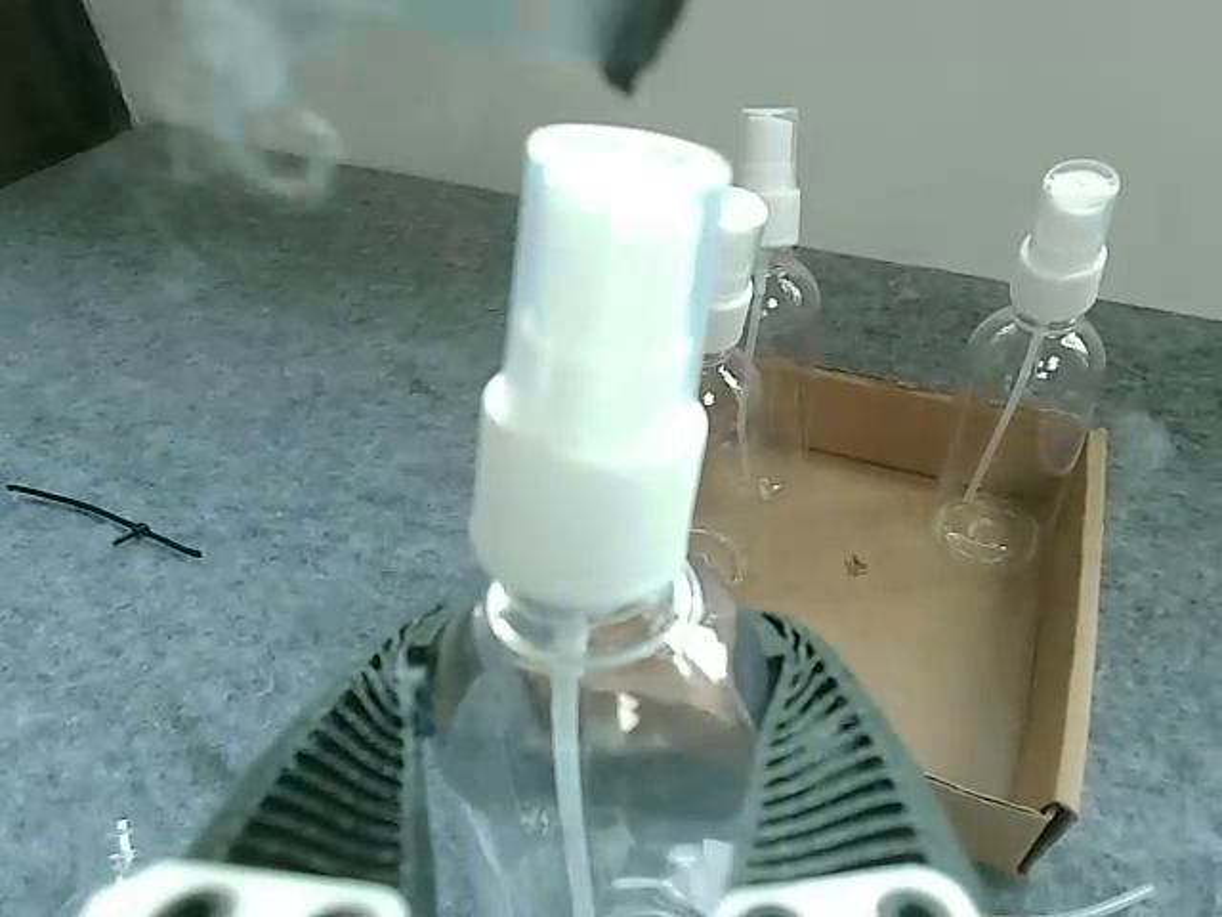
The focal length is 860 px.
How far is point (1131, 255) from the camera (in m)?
0.41
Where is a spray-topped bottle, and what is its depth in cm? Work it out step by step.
Location: (783, 329)
Edge pixels: (772, 107), (785, 357)
Apparent size = sqrt((785 - 772)^2 + (357 - 107)^2) = 250 px
Physical size ≈ 8.0 cm
Distance = focal length * physical size / apparent size = 860 * 8.0 / 250 = 27.5 cm
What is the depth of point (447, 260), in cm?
49.8
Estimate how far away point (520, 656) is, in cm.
10.1
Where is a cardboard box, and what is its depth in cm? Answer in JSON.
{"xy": [969, 654], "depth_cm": 28.3}
